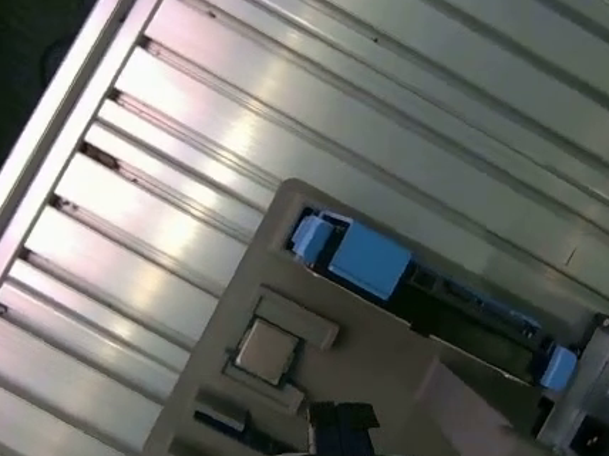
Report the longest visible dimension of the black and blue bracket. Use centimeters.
11.8 centimeters.
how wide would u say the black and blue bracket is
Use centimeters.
2.5 centimeters.
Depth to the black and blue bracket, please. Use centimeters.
21.5 centimeters.
